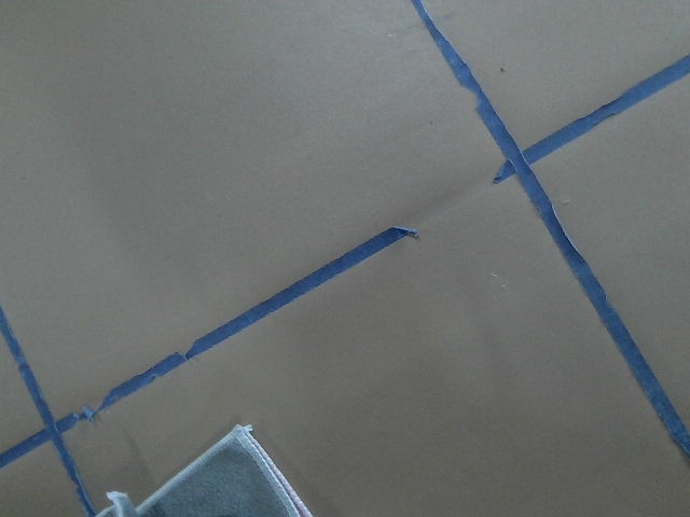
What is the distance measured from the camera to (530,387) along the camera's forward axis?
319mm

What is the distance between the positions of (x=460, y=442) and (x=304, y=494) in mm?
115

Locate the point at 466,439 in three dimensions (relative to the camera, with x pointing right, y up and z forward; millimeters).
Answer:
(78, -120, 326)

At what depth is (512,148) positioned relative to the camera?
12.69 inches

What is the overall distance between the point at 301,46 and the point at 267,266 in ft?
0.517

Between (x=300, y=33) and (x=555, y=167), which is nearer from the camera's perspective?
(x=555, y=167)

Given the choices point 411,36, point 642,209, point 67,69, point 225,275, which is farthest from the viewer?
point 67,69

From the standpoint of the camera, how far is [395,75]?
1.111 ft

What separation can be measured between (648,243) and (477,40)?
16.9 centimetres

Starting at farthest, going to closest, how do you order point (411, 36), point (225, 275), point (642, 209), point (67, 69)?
point (67, 69), point (225, 275), point (411, 36), point (642, 209)

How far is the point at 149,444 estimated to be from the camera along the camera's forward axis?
0.373 meters

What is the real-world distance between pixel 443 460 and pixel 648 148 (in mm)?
237

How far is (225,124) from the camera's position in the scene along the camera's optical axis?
1.193ft

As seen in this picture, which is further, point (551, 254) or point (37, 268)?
point (37, 268)

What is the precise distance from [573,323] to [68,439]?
380mm

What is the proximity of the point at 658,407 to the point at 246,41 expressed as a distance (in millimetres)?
366

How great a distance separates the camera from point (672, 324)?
0.302 metres

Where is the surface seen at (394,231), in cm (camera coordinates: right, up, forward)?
(3.2, 1.8, 33.8)

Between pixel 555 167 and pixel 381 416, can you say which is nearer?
pixel 555 167

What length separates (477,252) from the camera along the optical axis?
0.326 meters

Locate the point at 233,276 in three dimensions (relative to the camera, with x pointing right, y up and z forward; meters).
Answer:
(-0.082, -0.014, 0.361)

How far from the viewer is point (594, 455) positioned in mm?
310

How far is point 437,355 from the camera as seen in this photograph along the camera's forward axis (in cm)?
33.1
